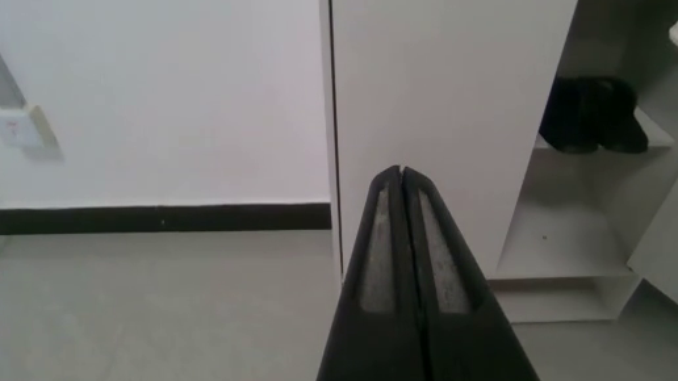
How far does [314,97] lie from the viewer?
872mm

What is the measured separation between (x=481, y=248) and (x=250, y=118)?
530mm

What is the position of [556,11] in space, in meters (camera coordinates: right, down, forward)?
(0.244, -0.202, 0.467)

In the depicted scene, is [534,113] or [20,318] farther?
[20,318]

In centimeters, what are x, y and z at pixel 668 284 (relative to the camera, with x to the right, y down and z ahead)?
(56.1, 16.0, 68.5)

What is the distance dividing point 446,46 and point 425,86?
2.09 inches

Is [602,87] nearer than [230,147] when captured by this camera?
Yes

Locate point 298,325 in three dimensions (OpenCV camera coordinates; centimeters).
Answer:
(-8.3, 27.8, 88.5)

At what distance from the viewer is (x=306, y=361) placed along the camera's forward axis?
2.700ft

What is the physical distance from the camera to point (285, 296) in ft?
3.078

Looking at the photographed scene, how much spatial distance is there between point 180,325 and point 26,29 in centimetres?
62.0

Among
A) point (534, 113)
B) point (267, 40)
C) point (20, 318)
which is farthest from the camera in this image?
point (20, 318)

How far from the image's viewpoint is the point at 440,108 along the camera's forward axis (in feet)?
1.781

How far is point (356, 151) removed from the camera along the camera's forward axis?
1.910 feet

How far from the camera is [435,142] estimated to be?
0.576 meters

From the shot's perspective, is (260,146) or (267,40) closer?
(267,40)

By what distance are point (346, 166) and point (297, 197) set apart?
17.88 inches

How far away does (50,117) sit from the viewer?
0.910 metres

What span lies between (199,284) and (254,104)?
419 mm

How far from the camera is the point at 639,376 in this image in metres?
0.766

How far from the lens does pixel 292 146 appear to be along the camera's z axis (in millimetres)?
948

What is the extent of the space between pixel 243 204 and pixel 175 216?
172mm

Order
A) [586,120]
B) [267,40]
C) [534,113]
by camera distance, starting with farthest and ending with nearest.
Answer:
[267,40] → [586,120] → [534,113]
